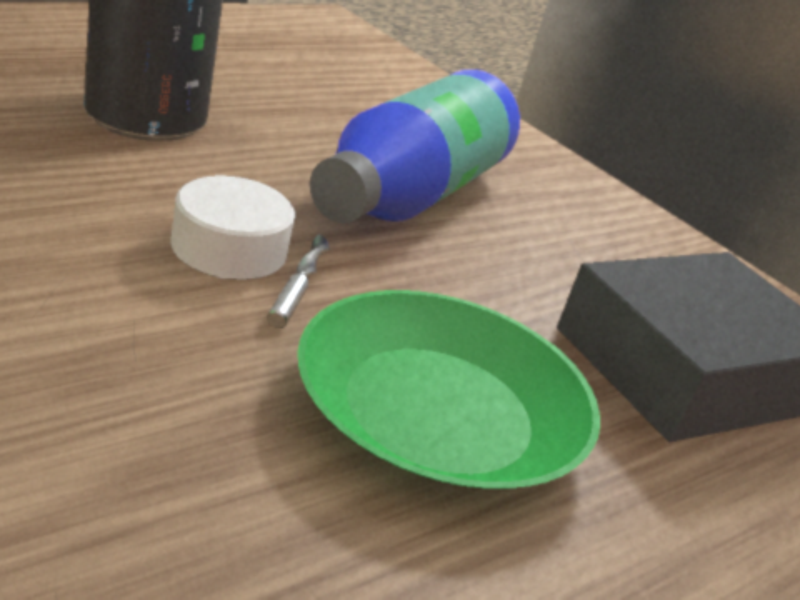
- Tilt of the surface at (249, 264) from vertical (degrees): 0 degrees
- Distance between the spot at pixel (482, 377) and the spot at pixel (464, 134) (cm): 14 centimeters
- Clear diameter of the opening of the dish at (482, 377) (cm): 11 centimeters
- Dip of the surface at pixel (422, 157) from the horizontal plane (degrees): 59 degrees
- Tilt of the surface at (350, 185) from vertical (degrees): 0 degrees
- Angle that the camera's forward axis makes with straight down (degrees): 59 degrees
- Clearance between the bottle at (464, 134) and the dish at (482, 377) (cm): 5 centimeters
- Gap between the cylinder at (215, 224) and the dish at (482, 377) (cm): 4 centimeters
